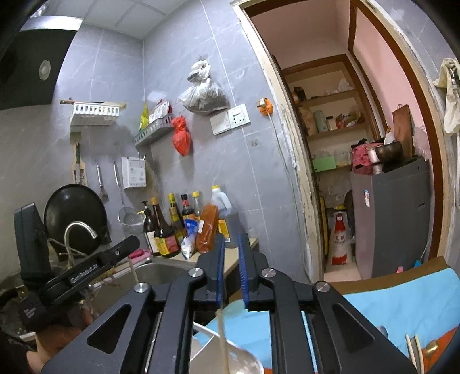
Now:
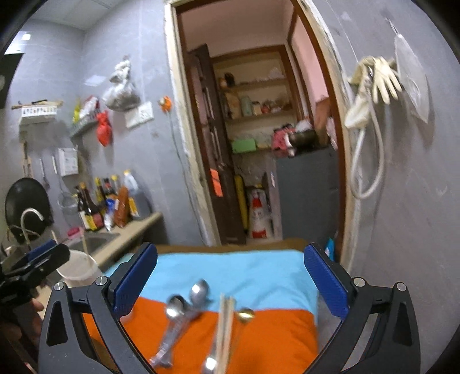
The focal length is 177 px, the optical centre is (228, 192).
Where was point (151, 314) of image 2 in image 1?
out of view
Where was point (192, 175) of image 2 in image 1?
[302, 192]
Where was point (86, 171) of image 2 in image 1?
[156, 186]
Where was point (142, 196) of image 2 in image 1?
[237, 217]
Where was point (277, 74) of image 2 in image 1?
[346, 86]
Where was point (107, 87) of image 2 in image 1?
[184, 88]
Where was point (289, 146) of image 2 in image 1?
[375, 161]
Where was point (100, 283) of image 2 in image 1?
on the gripper
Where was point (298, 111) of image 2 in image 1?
[372, 124]
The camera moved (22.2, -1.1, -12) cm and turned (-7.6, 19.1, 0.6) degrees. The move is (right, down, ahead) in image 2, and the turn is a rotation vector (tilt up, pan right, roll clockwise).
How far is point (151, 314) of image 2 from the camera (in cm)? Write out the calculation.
In image 1: out of view, so can't triangulate
Depth by eye ≈ 25.8 cm
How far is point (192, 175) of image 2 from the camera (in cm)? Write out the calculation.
In image 1: (302, 192)
Lens distortion: too large to triangulate
Depth by eye ≈ 79.1 cm
